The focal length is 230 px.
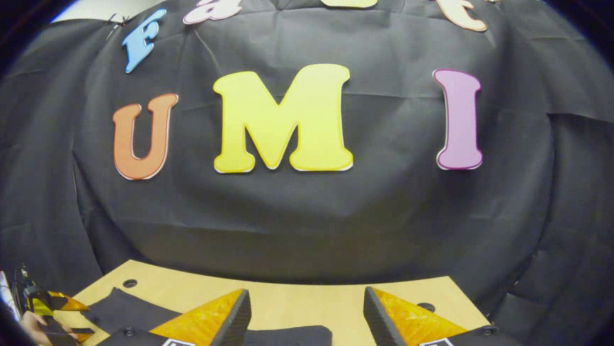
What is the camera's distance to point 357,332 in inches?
13.96

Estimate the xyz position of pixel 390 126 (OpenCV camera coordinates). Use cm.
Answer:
(20.0, -13.2, 51.3)

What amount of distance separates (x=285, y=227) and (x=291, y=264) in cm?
12.9

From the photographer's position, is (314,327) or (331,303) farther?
(331,303)

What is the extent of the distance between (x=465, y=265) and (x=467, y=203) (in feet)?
0.790

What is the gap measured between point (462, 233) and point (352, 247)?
0.351 m

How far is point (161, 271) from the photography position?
56.9cm

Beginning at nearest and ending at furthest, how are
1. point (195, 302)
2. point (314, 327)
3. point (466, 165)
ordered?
point (314, 327), point (195, 302), point (466, 165)

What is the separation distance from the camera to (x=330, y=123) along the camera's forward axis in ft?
1.714

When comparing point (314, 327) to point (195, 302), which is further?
point (195, 302)

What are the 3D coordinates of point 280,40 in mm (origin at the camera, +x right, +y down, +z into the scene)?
(-74, -423, 529)

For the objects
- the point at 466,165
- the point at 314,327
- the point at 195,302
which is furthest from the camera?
the point at 466,165

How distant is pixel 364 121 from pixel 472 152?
32.2 centimetres

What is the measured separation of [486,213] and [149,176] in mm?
1031

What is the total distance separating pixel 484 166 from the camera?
511mm

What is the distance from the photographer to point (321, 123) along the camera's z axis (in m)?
0.524

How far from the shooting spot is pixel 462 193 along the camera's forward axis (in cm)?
52.2

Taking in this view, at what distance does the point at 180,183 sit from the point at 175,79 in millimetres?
356

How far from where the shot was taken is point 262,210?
1.815 ft

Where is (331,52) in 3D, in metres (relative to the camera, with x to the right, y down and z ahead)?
(0.062, -0.367, 0.519)

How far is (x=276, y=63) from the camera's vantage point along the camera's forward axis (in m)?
0.528

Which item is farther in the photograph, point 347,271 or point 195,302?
point 347,271

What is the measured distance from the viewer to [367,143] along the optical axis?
521 millimetres
